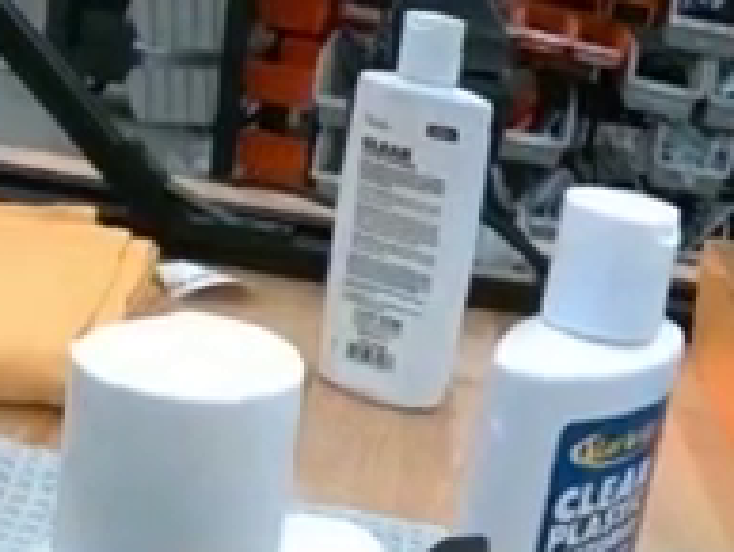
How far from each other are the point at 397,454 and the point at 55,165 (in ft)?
1.183

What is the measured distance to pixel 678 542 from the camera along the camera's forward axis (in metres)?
0.495

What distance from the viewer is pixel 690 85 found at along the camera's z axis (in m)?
2.330

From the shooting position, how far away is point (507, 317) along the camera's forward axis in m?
0.746

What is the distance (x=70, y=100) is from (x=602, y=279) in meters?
0.531

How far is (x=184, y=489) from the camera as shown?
0.472ft

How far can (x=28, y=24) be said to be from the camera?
73.1 centimetres

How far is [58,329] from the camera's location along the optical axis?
1.825 feet

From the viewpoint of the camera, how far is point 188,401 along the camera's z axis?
14.2 centimetres

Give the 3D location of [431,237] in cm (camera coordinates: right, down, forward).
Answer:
(3.1, -1.6, 56.4)

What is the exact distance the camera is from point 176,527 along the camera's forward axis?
0.145 metres

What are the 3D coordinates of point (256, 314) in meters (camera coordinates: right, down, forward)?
(-0.055, 0.022, 0.685)

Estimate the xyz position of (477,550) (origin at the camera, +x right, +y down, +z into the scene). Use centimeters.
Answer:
(0.9, 2.3, 10.2)

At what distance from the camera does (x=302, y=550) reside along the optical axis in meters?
0.164
